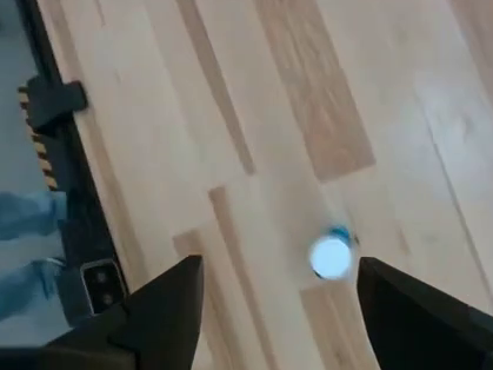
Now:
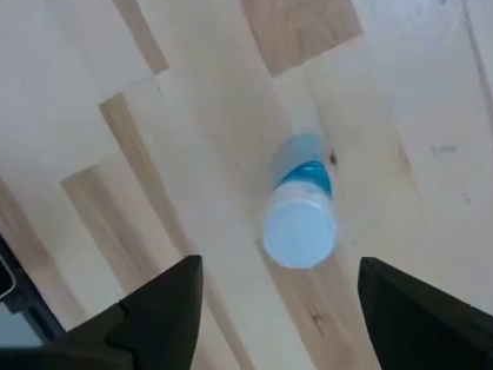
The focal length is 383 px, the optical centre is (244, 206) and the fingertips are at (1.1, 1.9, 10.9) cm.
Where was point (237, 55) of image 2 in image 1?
[299, 170]
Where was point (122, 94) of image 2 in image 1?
[224, 187]
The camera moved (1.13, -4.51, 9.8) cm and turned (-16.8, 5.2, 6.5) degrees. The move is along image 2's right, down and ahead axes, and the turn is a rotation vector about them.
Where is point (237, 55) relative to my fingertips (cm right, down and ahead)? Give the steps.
Match in image 1: (299, 170)
Lens distortion: small
Without the rotation = (299, 170) rotated by (16.8, -5.2, -6.5) degrees = (255, 46)
Disparity in x = 255 - 237 = 18 px
Pixels from centre = 255 - 244 = 11 px
Depth = (focal length · move right - pixels from centre · move ahead) / disparity = (383 · 1.13 - 11 · 9.8) / 18 = (432.79 - 107.8) / 18 = 324.99 / 18 = 18.1 cm
Right of the camera = (x - centre x) · depth / focal length = (237 - 244) · 18.1 / 383 = -0.3 cm
Down from the camera = (y - centre y) · depth / focal length = (55 - 206) · 18.1 / 383 = -7.1 cm
From the fingertips = (right, down, depth) - fingertips = (-0.3, -7.1, 18.1) - (1.1, 1.9, 10.9) = (-1.4, -9.0, 7.2) cm
If I closed now, would that point be between the fingertips? no
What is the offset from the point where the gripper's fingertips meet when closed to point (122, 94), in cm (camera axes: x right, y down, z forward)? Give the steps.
Match in image 1: (224, 187)
Lens distortion: small
Without the rotation = (224, 187) rotated by (16.8, -5.2, -6.5) degrees = (178, 73)
Disparity in x = 178 - 122 = 56 px
Pixels from centre = 178 - 244 = -66 px
Depth = (focal length · move right - pixels from centre · move ahead) / disparity = (383 · 1.13 - (-66) · 9.8) / 56 = (432.79 - (-646.8)) / 56 = 1079.59 / 56 = 19.3 cm
Right of the camera = (x - centre x) · depth / focal length = (122 - 244) · 19.3 / 383 = -6.1 cm
Down from the camera = (y - centre y) · depth / focal length = (94 - 206) · 19.3 / 383 = -5.6 cm
From the fingertips = (right, down, depth) - fingertips = (-6.1, -5.6, 19.3) - (1.1, 1.9, 10.9) = (-7.2, -7.5, 8.4) cm
If I closed now, would that point be between the fingertips? no
